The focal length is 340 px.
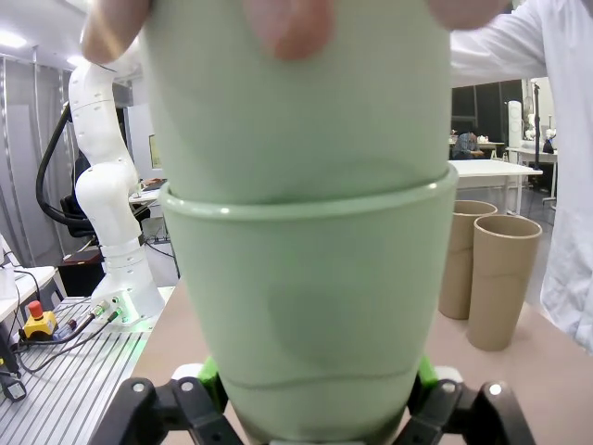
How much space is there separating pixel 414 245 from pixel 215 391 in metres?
0.077

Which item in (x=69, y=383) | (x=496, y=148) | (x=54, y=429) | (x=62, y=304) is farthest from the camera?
(x=496, y=148)

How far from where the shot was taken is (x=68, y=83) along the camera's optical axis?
137.77 inches

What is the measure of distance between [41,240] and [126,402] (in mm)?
4419

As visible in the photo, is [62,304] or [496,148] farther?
[496,148]

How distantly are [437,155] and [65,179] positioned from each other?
496.8cm

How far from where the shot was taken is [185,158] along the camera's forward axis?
60mm

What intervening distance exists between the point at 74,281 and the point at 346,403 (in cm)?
258.6

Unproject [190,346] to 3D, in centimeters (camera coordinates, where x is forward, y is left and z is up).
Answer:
(44.6, 15.4, -16.2)

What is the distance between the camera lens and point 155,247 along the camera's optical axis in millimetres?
2441

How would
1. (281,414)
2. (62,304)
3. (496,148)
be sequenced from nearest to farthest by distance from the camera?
(281,414)
(62,304)
(496,148)

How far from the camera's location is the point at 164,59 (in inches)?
2.04

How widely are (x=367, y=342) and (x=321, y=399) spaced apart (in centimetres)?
2.1

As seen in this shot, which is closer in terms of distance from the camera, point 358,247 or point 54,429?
point 358,247

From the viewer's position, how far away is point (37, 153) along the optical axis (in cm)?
311.7

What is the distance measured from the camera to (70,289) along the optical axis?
205.4 cm

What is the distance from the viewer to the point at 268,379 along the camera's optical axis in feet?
0.255

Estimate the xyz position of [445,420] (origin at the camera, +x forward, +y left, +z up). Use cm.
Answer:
(7.6, -4.1, -5.2)

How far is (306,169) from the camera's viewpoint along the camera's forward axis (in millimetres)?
56

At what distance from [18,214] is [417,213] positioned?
4192mm

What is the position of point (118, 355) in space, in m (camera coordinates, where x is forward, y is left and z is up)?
(0.636, 0.400, -0.271)

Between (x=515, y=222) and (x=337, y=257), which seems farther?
(x=515, y=222)

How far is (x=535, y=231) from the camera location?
322mm
